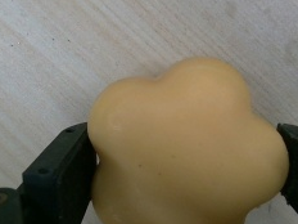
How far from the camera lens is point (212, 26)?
0.356 feet

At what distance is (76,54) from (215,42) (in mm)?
55

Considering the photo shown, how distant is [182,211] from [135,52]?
0.064m

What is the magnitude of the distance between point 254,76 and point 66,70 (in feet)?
0.248

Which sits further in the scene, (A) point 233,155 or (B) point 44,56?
(B) point 44,56

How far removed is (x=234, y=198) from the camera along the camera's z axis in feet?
0.240

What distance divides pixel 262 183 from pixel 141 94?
1.62 inches

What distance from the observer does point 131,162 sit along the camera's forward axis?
0.249 feet

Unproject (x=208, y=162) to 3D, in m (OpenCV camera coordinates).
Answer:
(0.016, 0.014, 0.073)

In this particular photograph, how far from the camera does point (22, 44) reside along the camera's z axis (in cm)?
11.3

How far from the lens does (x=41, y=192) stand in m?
0.066

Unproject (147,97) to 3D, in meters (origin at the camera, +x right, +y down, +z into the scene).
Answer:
(0.000, -0.004, 0.077)

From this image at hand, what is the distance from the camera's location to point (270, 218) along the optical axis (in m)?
0.118

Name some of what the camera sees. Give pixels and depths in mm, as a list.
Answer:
- flower-shaped orange soap (186, 156): 73 mm

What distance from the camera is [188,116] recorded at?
0.074 meters

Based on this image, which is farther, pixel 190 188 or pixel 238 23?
pixel 238 23

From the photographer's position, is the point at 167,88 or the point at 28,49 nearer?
the point at 167,88

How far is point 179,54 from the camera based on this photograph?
111 millimetres
